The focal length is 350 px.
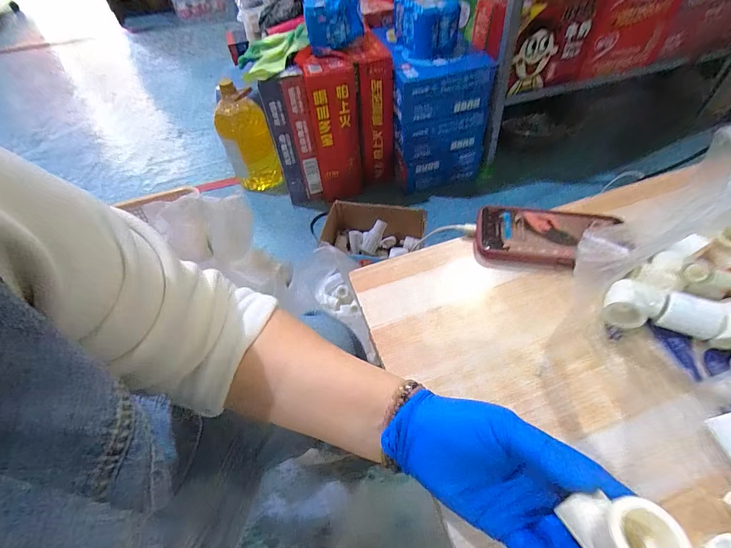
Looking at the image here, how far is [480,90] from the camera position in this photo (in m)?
0.974

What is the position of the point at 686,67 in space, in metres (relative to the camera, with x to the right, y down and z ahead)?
(1.021, -0.657, 1.126)

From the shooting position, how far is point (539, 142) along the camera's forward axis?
3.723 feet

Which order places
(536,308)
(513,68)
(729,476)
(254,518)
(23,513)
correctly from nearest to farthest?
(23,513), (729,476), (536,308), (254,518), (513,68)

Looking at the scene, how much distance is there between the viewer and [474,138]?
1118 millimetres

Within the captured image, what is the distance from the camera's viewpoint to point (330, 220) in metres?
1.066

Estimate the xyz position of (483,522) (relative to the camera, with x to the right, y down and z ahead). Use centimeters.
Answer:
(7.4, 15.5, 22.2)

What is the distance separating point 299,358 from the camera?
0.954ft

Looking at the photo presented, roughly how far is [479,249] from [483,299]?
6.4 centimetres

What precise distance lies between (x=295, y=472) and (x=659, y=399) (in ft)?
2.096

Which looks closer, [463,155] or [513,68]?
[513,68]

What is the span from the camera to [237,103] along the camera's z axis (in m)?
1.103

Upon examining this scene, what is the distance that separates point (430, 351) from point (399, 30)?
0.995 m

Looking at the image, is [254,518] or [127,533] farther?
[254,518]

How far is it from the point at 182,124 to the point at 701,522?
79.68 inches

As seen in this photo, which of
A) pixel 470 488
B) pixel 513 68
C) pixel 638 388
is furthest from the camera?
pixel 513 68

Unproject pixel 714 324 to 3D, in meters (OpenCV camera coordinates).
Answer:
(0.307, 0.044, 0.311)

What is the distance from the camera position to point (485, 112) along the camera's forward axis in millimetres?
1046

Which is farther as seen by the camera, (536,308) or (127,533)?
(536,308)

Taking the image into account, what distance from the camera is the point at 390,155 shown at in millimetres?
1157

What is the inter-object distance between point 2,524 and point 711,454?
16.97 inches

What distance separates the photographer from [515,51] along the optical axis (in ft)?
3.011

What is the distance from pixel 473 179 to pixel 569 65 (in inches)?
15.99
